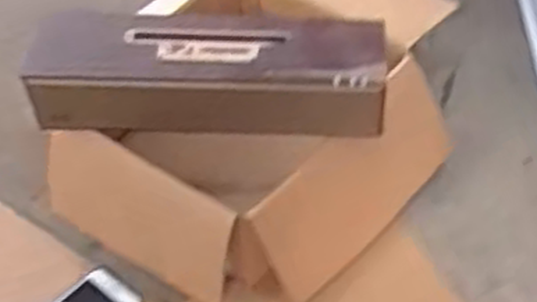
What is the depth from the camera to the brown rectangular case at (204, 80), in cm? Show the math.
Edges: (21, 67), (385, 78)
Physical span across the view ≈ 40.0 cm
Apparent span = √((385 − 21)² + (78 − 67)²) = 364 px
Focal length ≈ 860 px
Depth = focal length × physical span ÷ apparent span = 860 × 40.0 ÷ 364 = 94.5 cm
